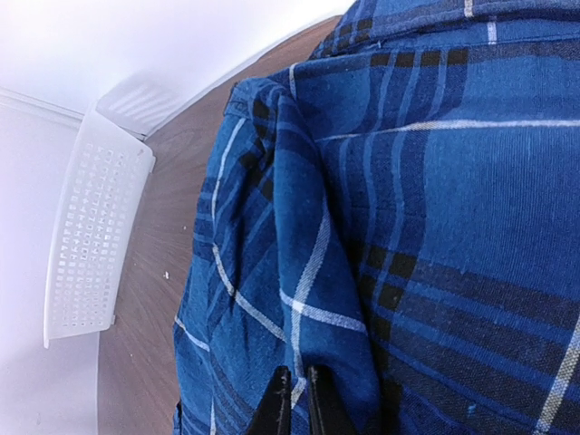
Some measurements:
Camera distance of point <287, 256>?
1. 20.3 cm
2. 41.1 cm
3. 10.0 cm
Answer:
3. 10.0 cm
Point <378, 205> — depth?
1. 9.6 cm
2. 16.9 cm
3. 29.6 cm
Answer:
1. 9.6 cm
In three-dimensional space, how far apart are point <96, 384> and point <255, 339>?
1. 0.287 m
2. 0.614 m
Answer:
2. 0.614 m
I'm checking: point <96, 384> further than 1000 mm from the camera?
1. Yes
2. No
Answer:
2. No
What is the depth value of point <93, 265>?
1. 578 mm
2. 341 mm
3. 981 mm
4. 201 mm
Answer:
2. 341 mm
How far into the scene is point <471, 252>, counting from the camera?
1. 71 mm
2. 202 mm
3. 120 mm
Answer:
1. 71 mm
